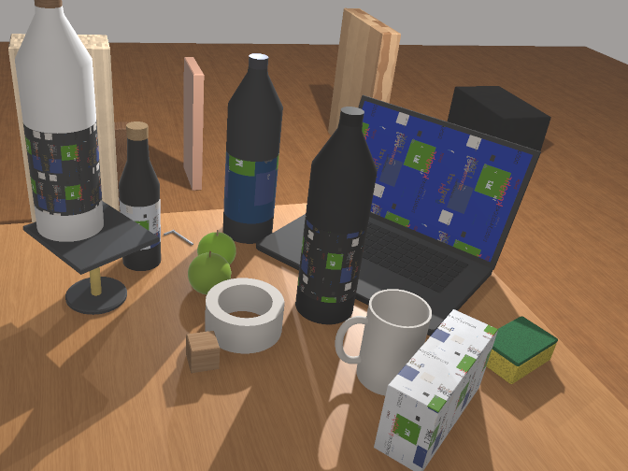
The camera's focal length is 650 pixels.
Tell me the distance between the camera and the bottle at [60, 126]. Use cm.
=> About 76.9 cm from the camera.
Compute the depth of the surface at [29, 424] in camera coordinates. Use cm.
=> Roughly 72.7 cm from the viewpoint.
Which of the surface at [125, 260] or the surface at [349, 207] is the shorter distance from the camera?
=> The surface at [349, 207], it seems.
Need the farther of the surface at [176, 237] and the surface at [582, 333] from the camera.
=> The surface at [582, 333] lies farther out.
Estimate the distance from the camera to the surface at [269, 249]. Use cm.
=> 107.5 cm or so.
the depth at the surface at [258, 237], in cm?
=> It's 110.6 cm away.
